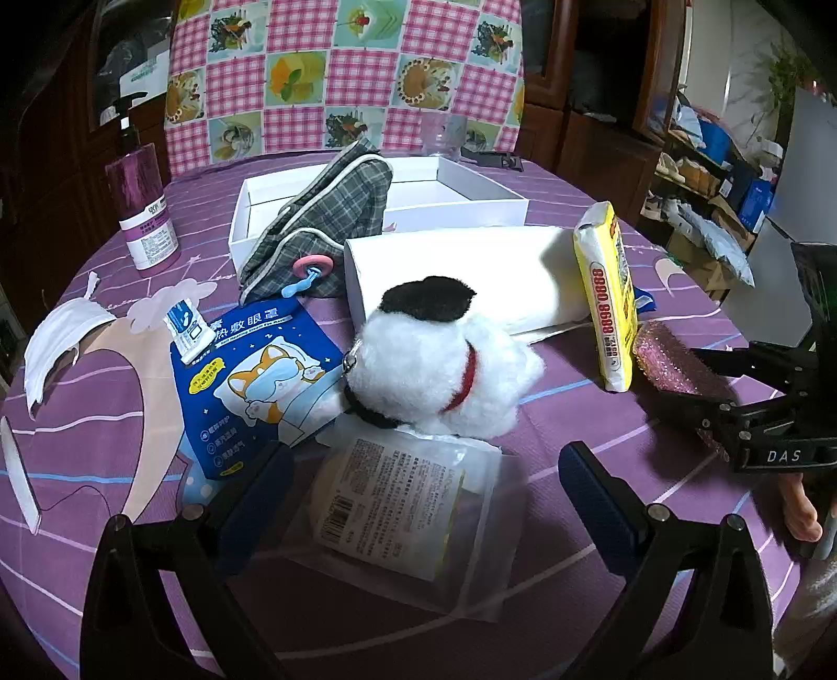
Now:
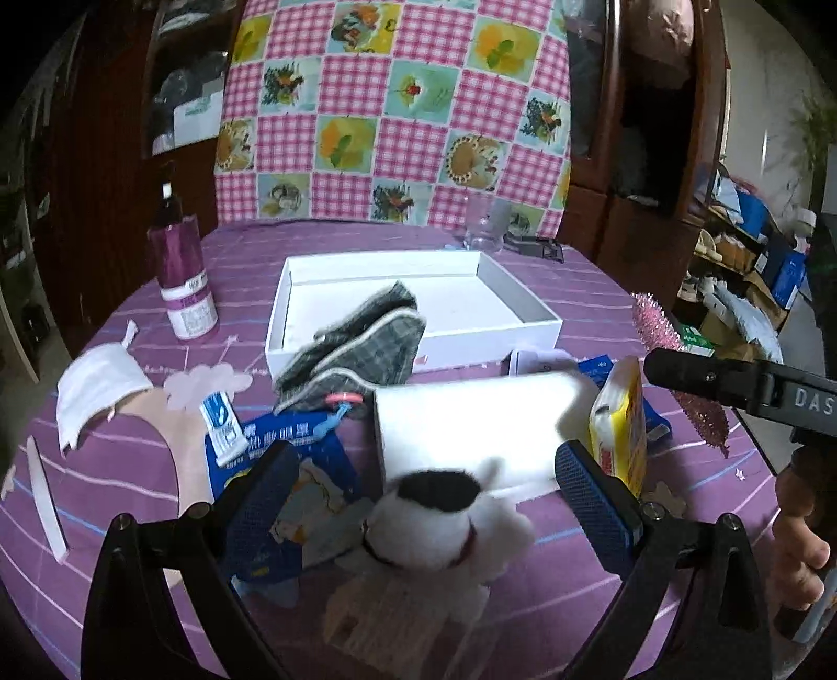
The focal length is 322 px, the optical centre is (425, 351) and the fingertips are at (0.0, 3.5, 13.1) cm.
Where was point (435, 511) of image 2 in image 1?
[425, 323]
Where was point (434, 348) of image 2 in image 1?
[402, 218]
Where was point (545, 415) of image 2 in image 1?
[527, 254]
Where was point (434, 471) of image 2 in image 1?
[420, 281]
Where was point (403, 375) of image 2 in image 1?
[373, 230]
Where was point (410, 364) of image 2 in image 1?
[379, 220]
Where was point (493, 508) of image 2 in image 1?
[489, 327]
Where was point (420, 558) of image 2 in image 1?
[413, 382]
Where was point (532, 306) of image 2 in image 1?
[497, 191]
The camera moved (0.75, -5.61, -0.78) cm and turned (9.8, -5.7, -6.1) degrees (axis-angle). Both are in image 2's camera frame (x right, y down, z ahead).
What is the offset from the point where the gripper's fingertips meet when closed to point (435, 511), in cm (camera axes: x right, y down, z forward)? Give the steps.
In image 1: (425, 323)
Lens distortion: too large to triangulate
Depth ≈ 11.9 cm
Right of the camera ≈ 0.4 cm
Down from the camera ≈ 6.5 cm
From the fingertips = (right, down, depth) − fingertips = (0.4, 6.5, 11.9) − (0.0, 3.5, 13.1) = (0.4, 3.0, -1.2) cm
Between the fingers? no
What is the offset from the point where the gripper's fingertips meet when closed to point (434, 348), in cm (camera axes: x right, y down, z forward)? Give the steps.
In image 1: (402, 218)
Lens distortion: too large to triangulate
Depth ≈ 26.3 cm
Right of the camera = (x − centre x) × depth ÷ focal length = (434 − 425) × 26.3 ÷ 322 = 0.7 cm
Down from the camera = (y − centre y) × depth ÷ focal length = (348 − 351) × 26.3 ÷ 322 = -0.2 cm
From the fingertips = (right, down, depth) − fingertips = (0.7, -0.2, 26.3) − (0.0, 3.5, 13.1) = (0.7, -3.7, 13.2) cm
Between the fingers? no
